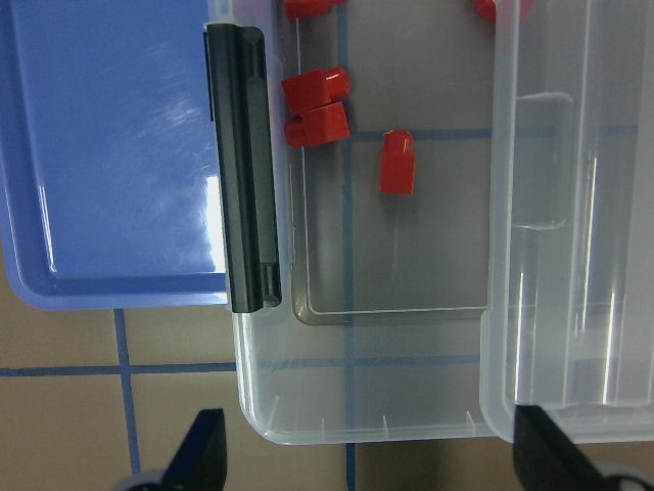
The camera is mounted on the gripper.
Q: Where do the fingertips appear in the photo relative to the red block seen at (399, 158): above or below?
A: The fingertips appear below the red block seen at (399, 158) in the photo.
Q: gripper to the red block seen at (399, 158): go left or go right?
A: I'd say right.
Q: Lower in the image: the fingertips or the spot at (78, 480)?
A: In the image, the spot at (78, 480) appears lower than the fingertips.
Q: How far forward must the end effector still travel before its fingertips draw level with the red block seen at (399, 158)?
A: Around 11.1 inches forward.
